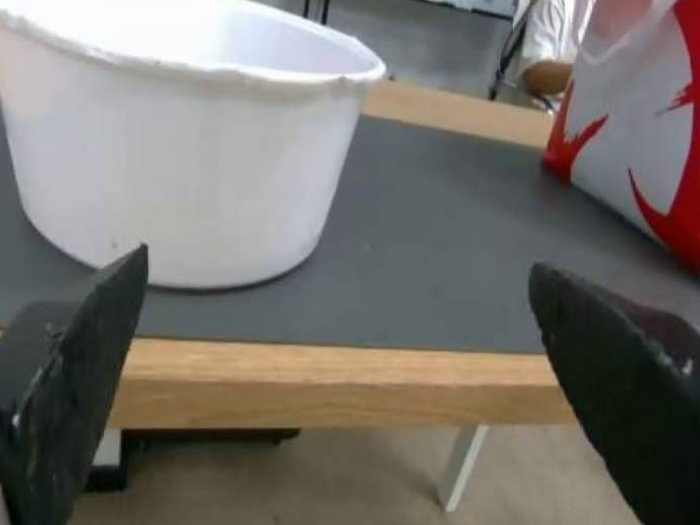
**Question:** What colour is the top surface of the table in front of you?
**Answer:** The table's top surface is dark grey, with a light wood edge.

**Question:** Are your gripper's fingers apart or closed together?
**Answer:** My gripper's fingers are apart.

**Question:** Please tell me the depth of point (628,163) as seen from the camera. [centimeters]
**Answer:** 51.9

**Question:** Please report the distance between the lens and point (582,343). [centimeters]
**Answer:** 11.4

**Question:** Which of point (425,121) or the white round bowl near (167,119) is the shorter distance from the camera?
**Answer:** white round bowl near (167,119)

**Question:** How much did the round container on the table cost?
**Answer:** I can't tell what the container cost from the photo.

